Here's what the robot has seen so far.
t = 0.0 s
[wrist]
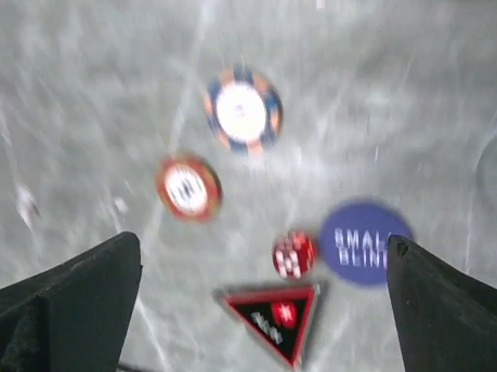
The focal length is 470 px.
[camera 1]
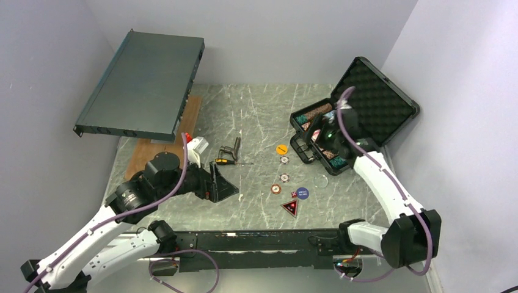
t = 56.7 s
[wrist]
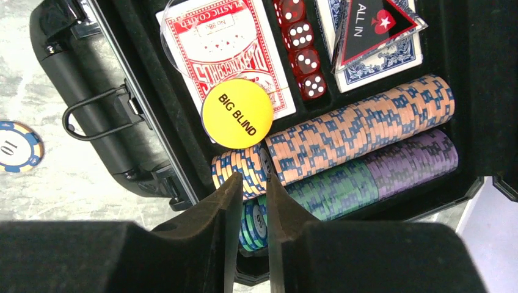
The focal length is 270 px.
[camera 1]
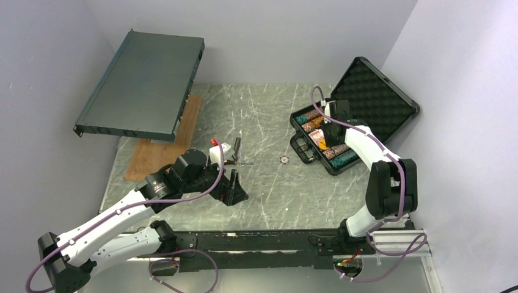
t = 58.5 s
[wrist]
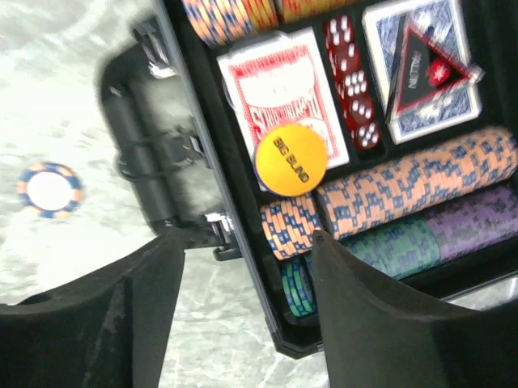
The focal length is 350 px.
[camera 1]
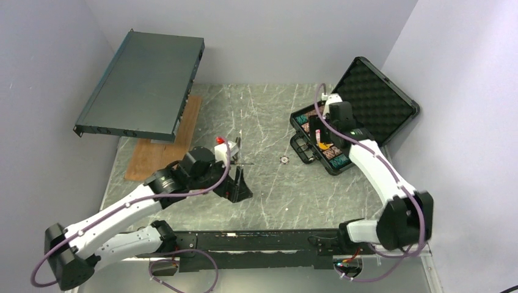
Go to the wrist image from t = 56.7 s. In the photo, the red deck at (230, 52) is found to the left of the gripper.
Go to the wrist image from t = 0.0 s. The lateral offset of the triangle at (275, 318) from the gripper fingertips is 3 millimeters right.
